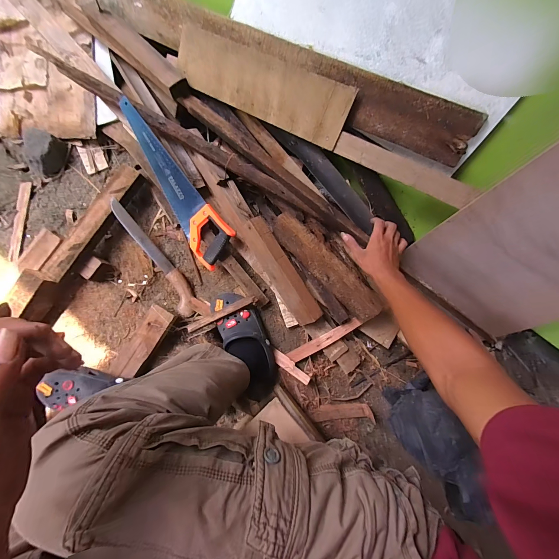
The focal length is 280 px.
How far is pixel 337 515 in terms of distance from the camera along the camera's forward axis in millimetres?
309

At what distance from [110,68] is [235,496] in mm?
1019

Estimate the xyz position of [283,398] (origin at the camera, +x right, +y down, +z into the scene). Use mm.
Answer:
(11, 286, 674)

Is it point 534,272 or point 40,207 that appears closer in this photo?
point 534,272

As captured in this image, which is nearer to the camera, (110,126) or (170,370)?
(170,370)

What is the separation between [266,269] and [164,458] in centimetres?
46.9

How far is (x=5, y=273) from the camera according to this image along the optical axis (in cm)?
76.5

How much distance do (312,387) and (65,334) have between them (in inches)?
26.28

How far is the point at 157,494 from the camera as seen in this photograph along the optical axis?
0.871ft

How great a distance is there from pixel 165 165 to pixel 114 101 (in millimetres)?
186

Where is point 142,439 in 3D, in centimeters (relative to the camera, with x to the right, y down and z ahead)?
(-14.1, 16.5, 29.0)

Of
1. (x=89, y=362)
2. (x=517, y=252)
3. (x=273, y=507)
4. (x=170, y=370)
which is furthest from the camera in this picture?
(x=89, y=362)

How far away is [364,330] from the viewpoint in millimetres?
723

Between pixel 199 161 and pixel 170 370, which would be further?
pixel 199 161

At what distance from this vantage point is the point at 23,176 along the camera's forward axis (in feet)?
2.741

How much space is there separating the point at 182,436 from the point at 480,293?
0.702 meters

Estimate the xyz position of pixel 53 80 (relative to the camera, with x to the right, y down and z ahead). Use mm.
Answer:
(-650, -574, 797)

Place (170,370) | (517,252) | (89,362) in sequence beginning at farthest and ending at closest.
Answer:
1. (89,362)
2. (517,252)
3. (170,370)

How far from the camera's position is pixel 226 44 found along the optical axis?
1.996ft

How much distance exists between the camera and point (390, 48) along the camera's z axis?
53.3 cm

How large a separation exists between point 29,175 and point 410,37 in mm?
1057

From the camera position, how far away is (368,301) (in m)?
0.638

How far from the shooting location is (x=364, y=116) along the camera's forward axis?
577mm
